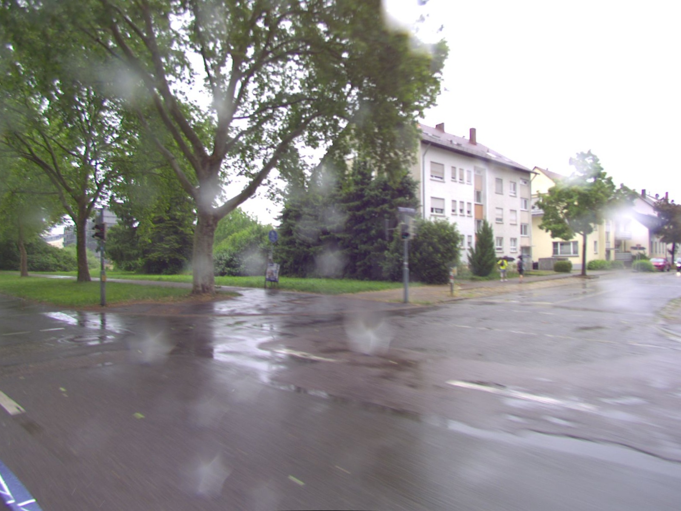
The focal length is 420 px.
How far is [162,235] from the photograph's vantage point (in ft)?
153

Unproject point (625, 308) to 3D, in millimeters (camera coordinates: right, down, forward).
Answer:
(9038, 1643, 13759)

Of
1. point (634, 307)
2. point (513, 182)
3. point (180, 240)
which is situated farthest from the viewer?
point (180, 240)

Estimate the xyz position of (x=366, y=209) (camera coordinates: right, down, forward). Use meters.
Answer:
(1.78, -3.10, 29.65)

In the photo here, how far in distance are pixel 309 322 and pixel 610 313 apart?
861 cm

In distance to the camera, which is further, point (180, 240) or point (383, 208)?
point (180, 240)

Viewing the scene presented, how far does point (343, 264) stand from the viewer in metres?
30.4

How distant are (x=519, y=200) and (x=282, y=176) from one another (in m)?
30.9

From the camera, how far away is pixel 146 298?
54.6ft

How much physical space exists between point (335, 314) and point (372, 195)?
16.6 meters

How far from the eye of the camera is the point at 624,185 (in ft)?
110

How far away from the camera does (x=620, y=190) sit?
1342 inches

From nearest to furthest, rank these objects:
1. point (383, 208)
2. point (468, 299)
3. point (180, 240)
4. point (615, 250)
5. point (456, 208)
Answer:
point (468, 299)
point (383, 208)
point (456, 208)
point (180, 240)
point (615, 250)

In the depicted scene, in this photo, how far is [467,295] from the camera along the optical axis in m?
18.9

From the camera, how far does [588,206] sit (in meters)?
32.1

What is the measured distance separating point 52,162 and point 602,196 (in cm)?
3908

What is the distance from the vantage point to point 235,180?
22708 millimetres

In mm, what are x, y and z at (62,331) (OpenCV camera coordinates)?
(-6453, 1725, 9668)

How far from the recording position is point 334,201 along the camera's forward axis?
107ft

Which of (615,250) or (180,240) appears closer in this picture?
(180,240)

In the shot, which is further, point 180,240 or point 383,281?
point 180,240

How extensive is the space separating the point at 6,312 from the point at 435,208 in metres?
28.1

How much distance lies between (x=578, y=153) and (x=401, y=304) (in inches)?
1092
